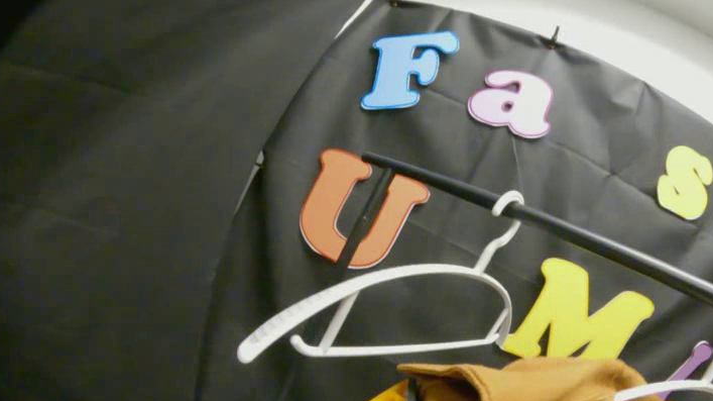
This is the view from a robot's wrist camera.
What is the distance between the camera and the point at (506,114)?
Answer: 722 millimetres
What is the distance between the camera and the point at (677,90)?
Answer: 593 millimetres
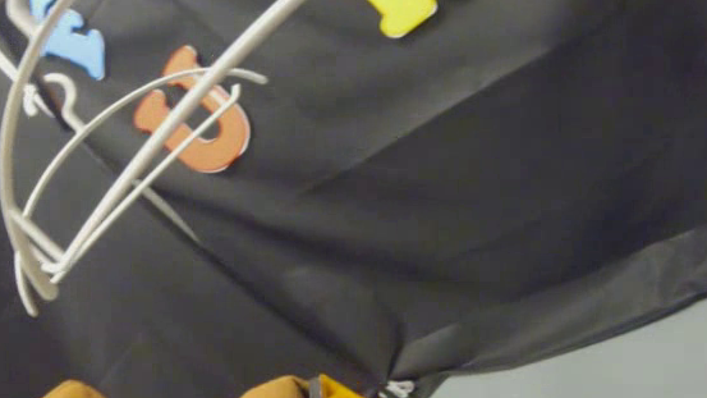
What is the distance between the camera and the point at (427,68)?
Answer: 701 millimetres
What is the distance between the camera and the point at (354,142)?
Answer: 828 millimetres
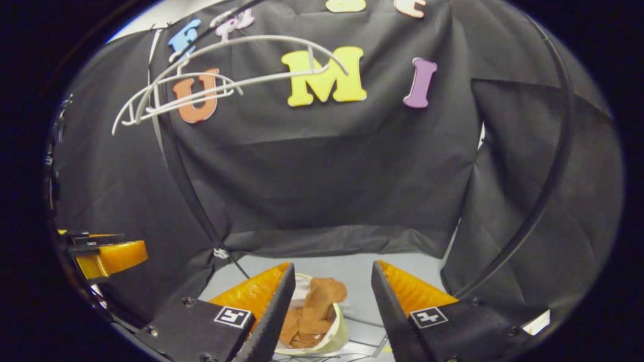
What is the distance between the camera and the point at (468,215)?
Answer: 783 millimetres
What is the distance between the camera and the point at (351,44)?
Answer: 678 millimetres
